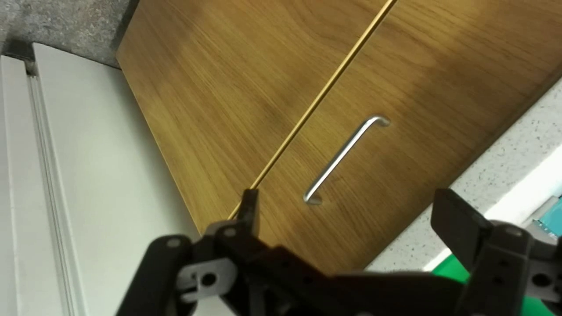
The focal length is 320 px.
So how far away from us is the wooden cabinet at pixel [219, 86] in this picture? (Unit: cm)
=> 46.2
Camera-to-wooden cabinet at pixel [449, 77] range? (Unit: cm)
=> 26.6
